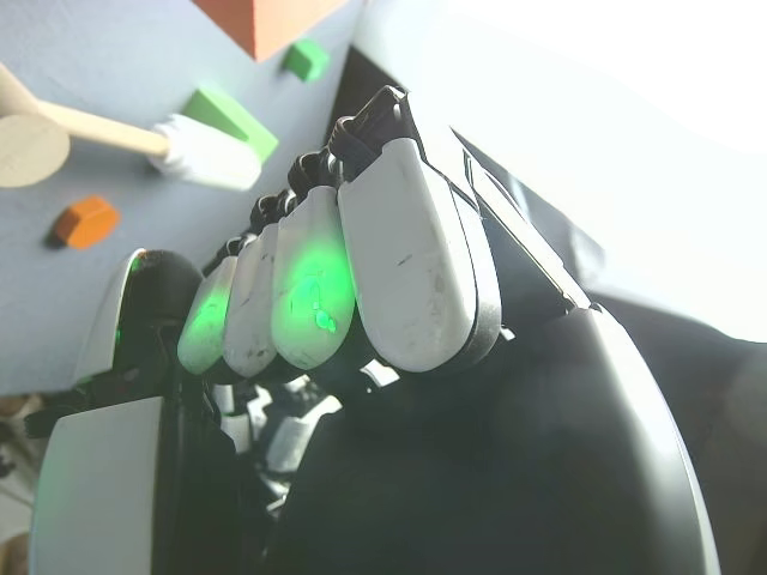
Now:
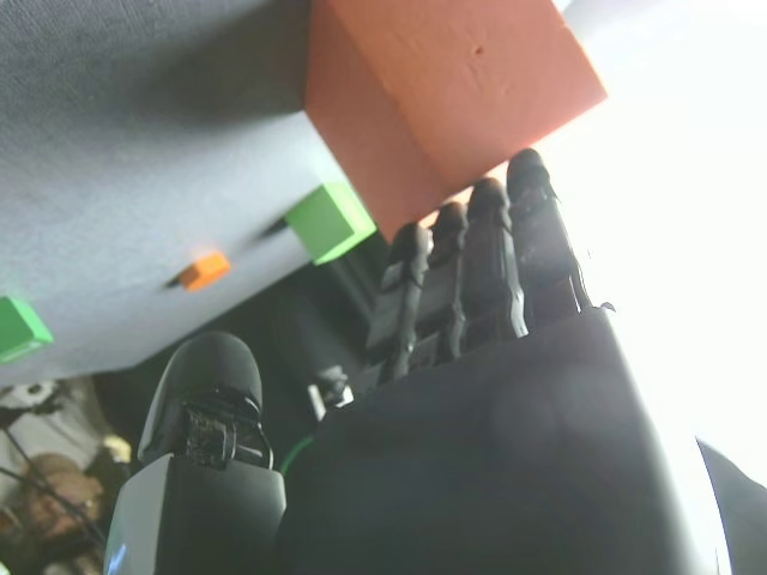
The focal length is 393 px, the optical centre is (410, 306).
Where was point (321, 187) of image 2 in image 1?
[199, 92]
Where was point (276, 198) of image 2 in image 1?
[139, 102]
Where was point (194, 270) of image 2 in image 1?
[71, 216]
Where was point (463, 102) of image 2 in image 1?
out of view
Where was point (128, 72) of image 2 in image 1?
out of view
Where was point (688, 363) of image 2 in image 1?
[645, 234]
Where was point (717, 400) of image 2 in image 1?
[682, 265]
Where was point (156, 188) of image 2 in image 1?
out of view
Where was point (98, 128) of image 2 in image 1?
out of view
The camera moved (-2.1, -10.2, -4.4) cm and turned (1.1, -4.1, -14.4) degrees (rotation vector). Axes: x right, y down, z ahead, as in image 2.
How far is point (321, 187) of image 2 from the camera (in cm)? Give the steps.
In image 1: (199, 92)
Lens distortion: small
Without the rotation = (199, 92) rotated by (-1.1, 4.1, 14.4) degrees = (291, 67)
Shift in y = 67 − 187 = -120 px
Pixels from centre = 67 − 306 = -239 px
Depth = (focal length × move down − pixels from centre × move ahead) / shift = (393 × (-10.2) − (-239) × (-4.4)) / (-120) = (-4008.6 − 1051.6) / (-120) = -5060.2 / (-120) = 42.2 cm
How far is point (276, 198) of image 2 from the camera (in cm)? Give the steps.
In image 1: (139, 102)
Lens distortion: small
Without the rotation = (139, 102) rotated by (-1.1, 4.1, 14.4) degrees = (235, 65)
Shift in y = 65 − 198 = -133 px
Pixels from centre = 65 − 306 = -241 px
Depth = (focal length × move down − pixels from centre × move ahead) / shift = (393 × (-10.2) − (-241) × (-4.4)) / (-133) = (-4008.6 − 1060.4) / (-133) = -5069 / (-133) = 38.1 cm
